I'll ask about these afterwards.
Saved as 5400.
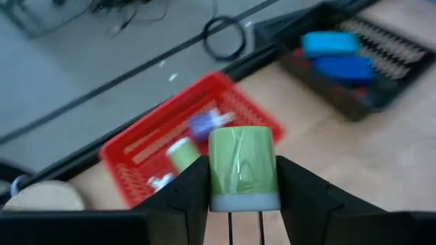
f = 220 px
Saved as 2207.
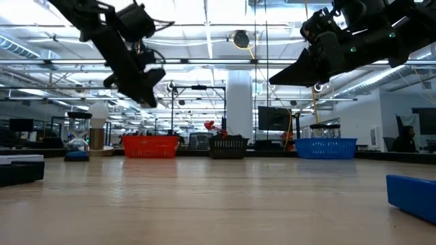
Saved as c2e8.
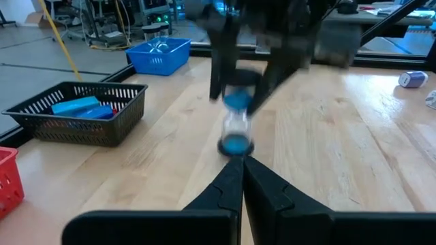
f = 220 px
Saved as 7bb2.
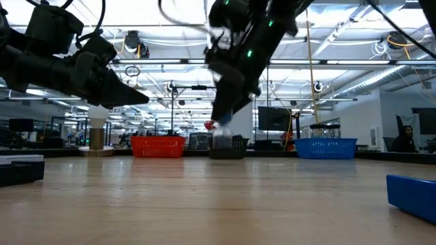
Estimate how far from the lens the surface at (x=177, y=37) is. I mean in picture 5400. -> I'd estimate 167.6cm.
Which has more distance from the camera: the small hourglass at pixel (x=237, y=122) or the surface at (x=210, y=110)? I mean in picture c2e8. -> The surface at (x=210, y=110) is the farther one.
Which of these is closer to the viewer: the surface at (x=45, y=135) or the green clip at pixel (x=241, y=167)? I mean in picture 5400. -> The green clip at pixel (x=241, y=167) is nearer.
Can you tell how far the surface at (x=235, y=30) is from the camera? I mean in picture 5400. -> Roughly 154.6cm from the viewpoint.
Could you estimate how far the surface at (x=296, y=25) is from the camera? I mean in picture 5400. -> 29.1cm or so.
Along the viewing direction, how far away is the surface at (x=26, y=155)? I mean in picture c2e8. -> Roughly 29.1cm.
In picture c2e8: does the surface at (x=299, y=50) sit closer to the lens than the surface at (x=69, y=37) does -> yes
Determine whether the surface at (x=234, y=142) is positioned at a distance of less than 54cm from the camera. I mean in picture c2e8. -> yes
